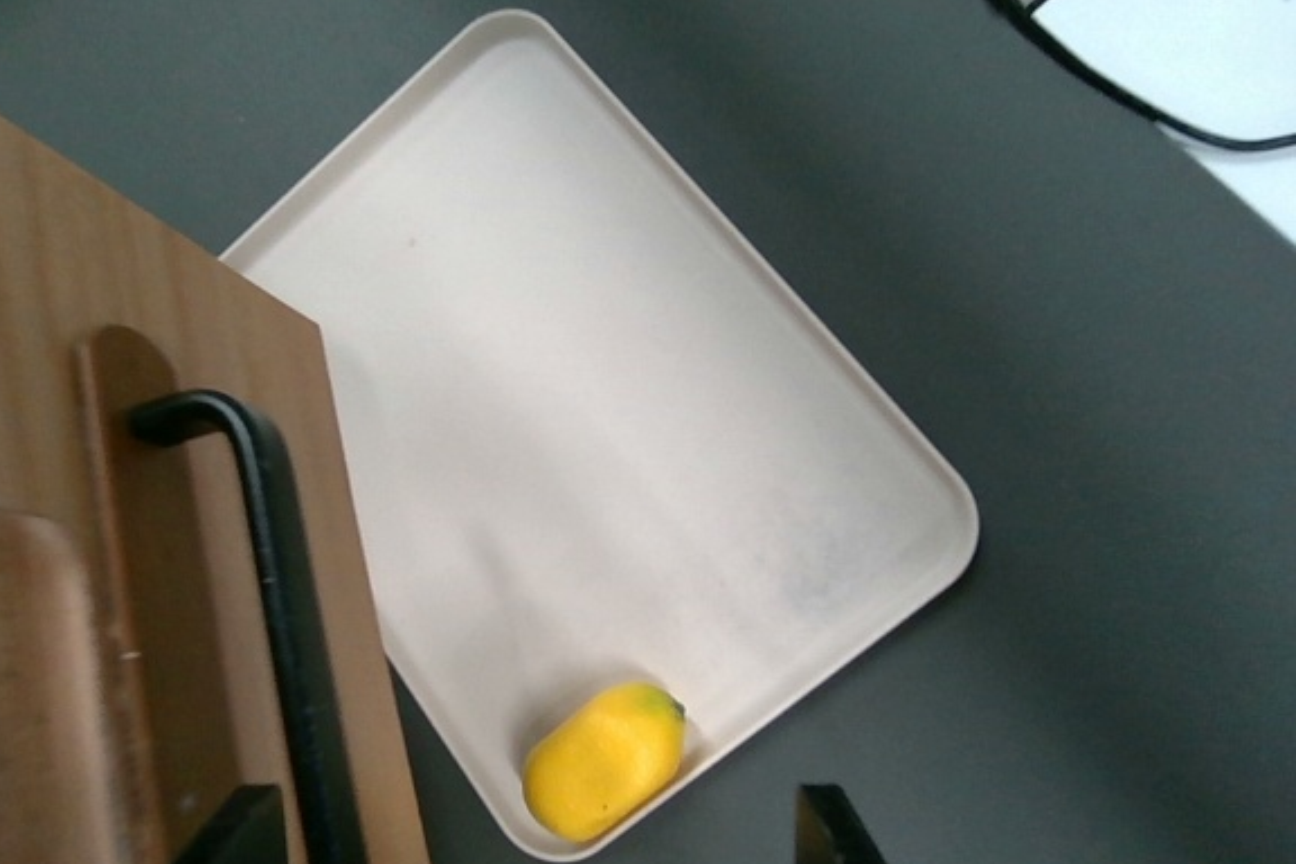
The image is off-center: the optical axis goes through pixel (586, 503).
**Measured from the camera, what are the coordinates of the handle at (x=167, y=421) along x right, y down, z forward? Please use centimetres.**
(-9.5, -1.8, 19.5)

